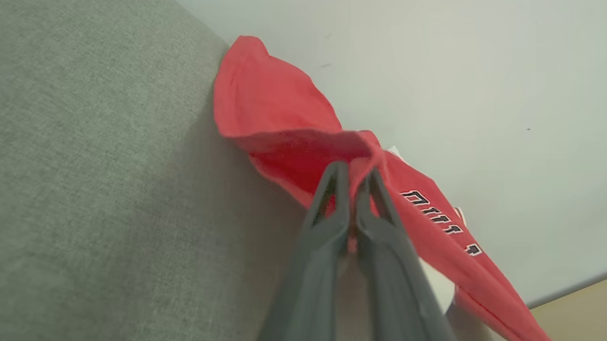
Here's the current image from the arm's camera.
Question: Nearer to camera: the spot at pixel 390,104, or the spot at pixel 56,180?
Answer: spot at pixel 56,180

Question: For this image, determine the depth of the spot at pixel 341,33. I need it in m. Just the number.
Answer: 0.457

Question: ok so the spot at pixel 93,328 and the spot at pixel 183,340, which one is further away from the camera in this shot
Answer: spot at pixel 183,340

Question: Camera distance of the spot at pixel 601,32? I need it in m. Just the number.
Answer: 0.417

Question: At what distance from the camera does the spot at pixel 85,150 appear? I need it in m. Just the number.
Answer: 0.166

